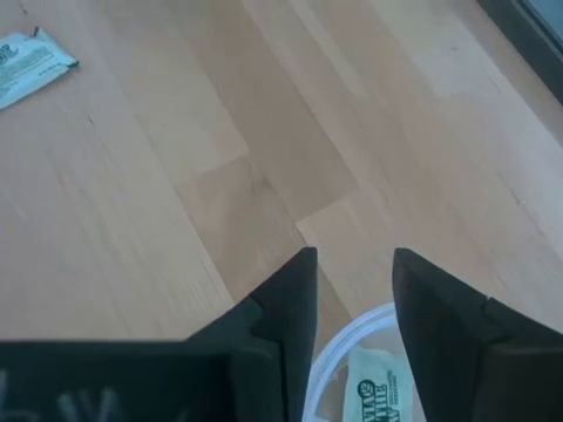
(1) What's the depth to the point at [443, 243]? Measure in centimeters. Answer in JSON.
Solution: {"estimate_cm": 21}
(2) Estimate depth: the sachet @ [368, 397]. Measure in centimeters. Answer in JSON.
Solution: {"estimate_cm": 18}
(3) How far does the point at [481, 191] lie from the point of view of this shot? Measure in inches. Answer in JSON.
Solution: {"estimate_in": 9}
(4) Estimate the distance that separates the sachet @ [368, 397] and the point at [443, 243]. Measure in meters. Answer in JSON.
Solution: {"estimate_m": 0.09}
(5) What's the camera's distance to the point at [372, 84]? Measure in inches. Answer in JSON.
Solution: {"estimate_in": 10}
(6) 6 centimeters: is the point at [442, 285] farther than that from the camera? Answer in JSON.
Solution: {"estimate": true}
